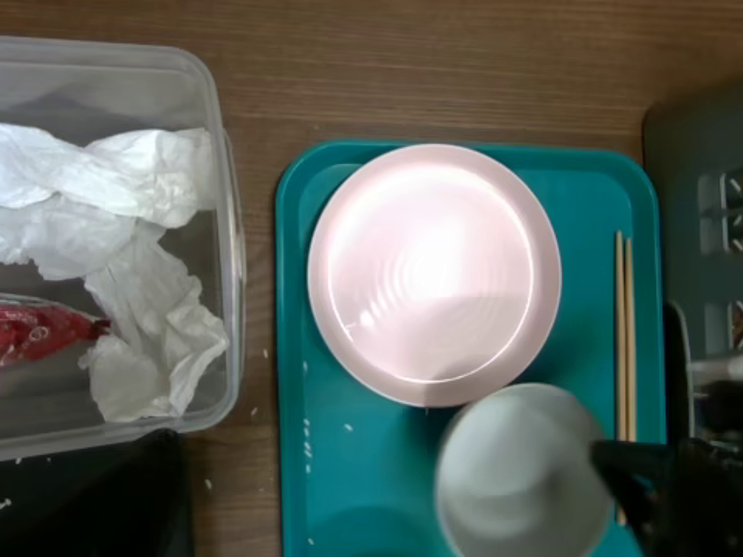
Is the gripper currently to the right of the teal tray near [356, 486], so that it must move left?
=> Yes.
Tell me the along-axis distance from the gripper's tips to the large pink plate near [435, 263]. Tell me briefly.
=> Estimated 27.3 centimeters.
how far do I still have to push forward to be even with the teal tray
Tell me briefly.
=> 18.7 centimeters or so.
